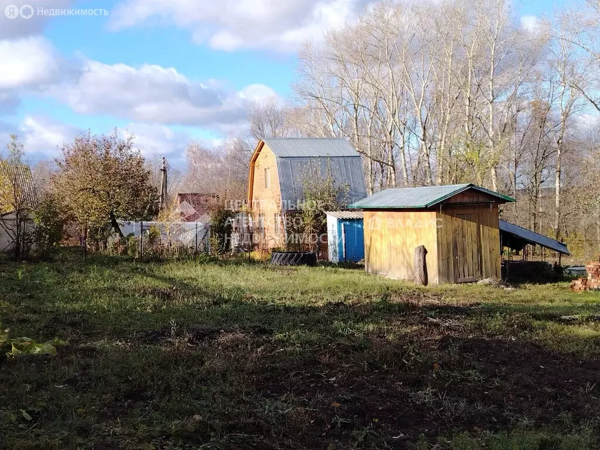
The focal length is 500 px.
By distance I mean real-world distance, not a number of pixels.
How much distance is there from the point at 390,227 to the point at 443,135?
50.3 feet

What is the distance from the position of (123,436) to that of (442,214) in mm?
11619

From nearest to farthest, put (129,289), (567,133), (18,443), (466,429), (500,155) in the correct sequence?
(18,443) < (466,429) < (129,289) < (500,155) < (567,133)

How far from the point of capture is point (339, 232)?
2184cm

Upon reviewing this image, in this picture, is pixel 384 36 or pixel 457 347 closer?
pixel 457 347

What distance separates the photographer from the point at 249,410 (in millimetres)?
4938

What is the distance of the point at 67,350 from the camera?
6797mm

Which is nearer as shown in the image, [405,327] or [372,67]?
[405,327]

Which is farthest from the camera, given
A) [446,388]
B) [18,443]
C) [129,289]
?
[129,289]

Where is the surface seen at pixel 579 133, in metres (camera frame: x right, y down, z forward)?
(18.06, -5.88, 32.47)

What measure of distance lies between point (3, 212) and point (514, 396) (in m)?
22.9

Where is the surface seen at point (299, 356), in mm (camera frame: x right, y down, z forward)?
(-12, 1745, 6676)

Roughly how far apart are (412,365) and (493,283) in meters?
8.73

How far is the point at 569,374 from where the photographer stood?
6.13 meters

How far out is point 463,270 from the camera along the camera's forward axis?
14531mm

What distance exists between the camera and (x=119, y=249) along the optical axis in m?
19.2

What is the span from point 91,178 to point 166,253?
6.00 m

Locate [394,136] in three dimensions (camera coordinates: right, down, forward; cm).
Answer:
(672, -626, 3572)

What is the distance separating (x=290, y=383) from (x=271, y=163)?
22.6 m

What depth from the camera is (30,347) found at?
20.7 ft

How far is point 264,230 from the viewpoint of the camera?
27125 millimetres

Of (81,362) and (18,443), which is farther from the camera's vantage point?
(81,362)

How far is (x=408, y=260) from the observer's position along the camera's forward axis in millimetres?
15312
